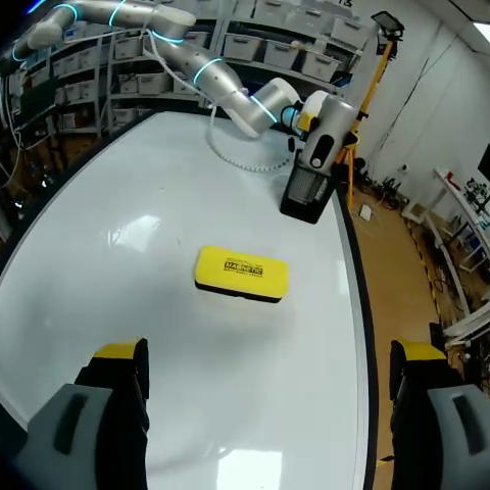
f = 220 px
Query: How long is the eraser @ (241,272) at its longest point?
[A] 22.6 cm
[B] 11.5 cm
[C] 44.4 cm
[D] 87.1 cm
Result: B
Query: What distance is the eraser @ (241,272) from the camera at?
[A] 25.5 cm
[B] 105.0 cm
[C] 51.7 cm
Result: A
